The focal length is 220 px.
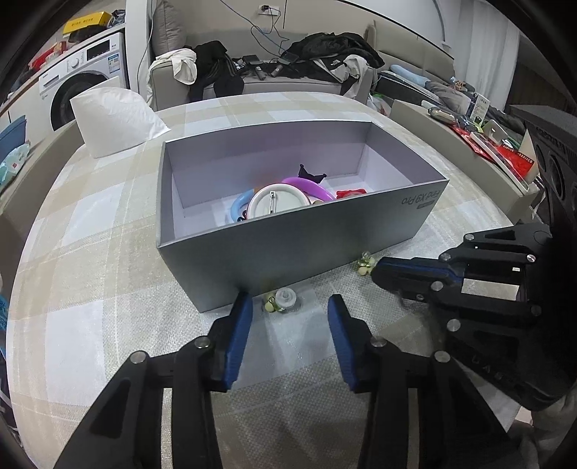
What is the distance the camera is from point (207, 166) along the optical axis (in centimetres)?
15.1

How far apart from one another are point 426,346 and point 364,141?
18.6cm

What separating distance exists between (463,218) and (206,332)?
0.286 meters

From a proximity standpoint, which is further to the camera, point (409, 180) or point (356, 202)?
point (409, 180)

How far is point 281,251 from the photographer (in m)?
0.104

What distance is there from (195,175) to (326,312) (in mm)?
133

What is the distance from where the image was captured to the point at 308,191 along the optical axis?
0.606ft

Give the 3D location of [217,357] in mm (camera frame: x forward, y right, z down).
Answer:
(71, -26, 41)

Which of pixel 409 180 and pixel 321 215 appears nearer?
pixel 321 215

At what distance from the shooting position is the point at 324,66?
3.440 ft

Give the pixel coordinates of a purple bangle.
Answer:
[310, 186]

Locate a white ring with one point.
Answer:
(278,202)

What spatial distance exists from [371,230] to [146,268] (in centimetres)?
15.3

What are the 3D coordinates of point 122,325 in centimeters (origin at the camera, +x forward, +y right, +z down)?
(10.6, -10.6, 5.1)

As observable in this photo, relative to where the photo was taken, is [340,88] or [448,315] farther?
[340,88]

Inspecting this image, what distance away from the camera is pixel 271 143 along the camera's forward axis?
0.159 meters

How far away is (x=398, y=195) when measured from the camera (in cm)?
11.1

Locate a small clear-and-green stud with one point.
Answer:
[281,299]

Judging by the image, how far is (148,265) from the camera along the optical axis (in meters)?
0.136

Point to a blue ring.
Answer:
(239, 204)

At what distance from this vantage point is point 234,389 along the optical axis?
9.6 cm
